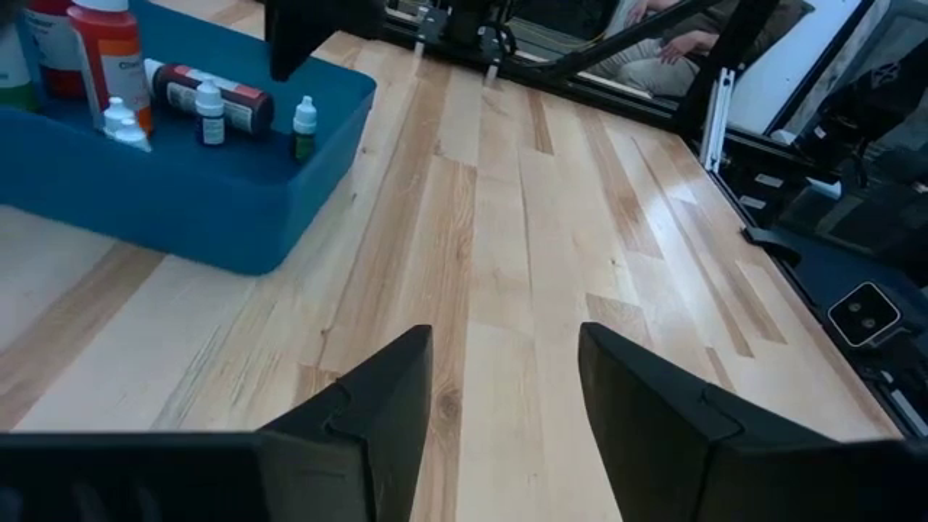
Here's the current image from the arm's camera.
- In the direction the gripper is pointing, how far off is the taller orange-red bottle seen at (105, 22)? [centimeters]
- approx. 21.0 cm
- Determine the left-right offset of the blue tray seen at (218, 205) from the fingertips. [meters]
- left 0.135 m
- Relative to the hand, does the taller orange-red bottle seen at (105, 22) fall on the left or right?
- left
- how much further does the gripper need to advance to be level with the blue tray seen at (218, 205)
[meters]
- approx. 0.133 m
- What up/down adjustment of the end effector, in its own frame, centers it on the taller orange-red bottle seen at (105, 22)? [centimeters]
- up 9.7 cm
